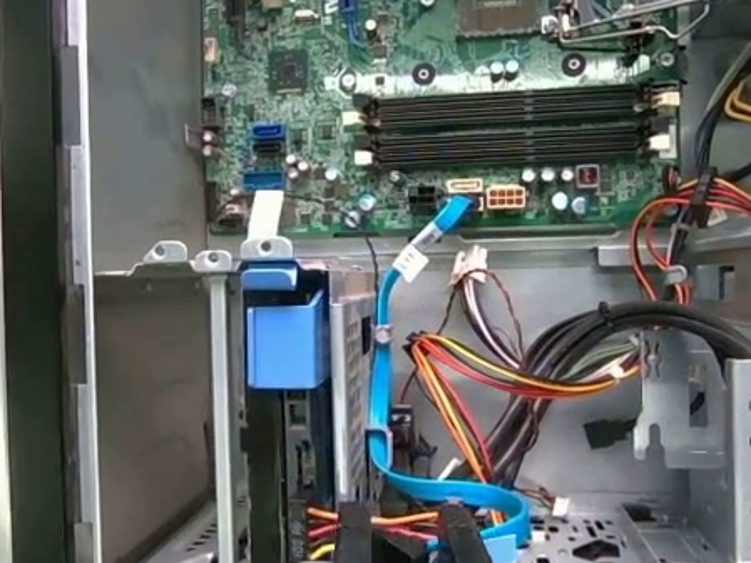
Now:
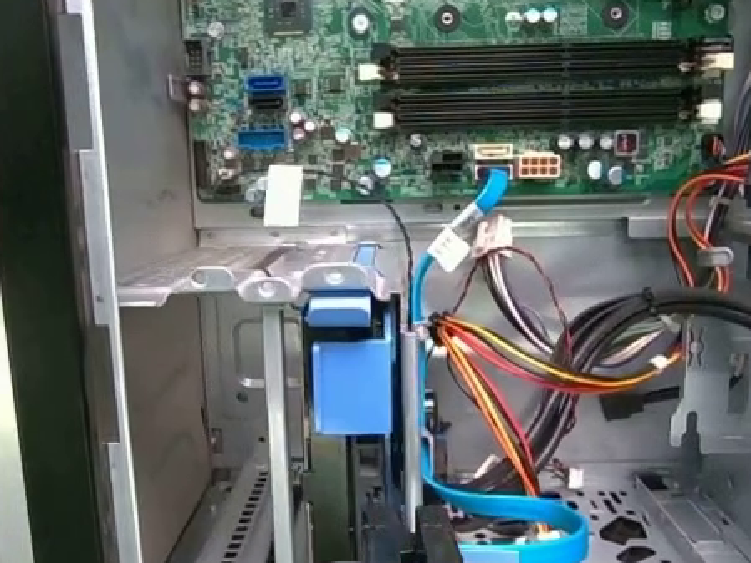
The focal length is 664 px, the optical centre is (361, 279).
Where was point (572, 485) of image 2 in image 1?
[557, 513]
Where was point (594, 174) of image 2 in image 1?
[559, 205]
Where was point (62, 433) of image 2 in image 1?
[40, 372]
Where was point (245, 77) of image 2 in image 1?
[251, 128]
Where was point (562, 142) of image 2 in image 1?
[526, 175]
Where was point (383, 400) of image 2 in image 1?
[307, 357]
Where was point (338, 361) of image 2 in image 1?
[269, 322]
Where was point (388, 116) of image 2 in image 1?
[368, 154]
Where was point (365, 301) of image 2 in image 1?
[292, 270]
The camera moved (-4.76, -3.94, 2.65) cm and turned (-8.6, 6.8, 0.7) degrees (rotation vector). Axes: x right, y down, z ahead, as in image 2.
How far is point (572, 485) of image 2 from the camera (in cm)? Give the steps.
Same point in image 1: (557, 513)
Lens distortion: small
Corrected for the turn = (557, 513) rotated by (8.6, -6.8, -0.7) degrees = (470, 399)
Disparity in x = 470 - 572 = -102 px
Pixels from centre = 470 - 361 = 109 px
Depth = (focal length * move right - pixels from centre * move ahead) / disparity = (664 * (-4.76) - 109 * 2.65) / (-102) = (-3160.64 - 288.85) / (-102) = -3449.49 / (-102) = 33.8 cm
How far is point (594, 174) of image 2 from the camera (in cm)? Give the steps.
Same point in image 1: (559, 205)
Lens distortion: small
Corrected for the turn = (559, 205) rotated by (8.6, -6.8, -0.7) degrees = (478, 103)
Disparity in x = 478 - 594 = -116 px
Pixels from centre = 478 - 361 = 117 px
Depth = (focal length * move right - pixels from centre * move ahead) / disparity = (664 * (-4.76) - 117 * 2.65) / (-116) = (-3160.64 - 310.05) / (-116) = -3470.69 / (-116) = 29.9 cm
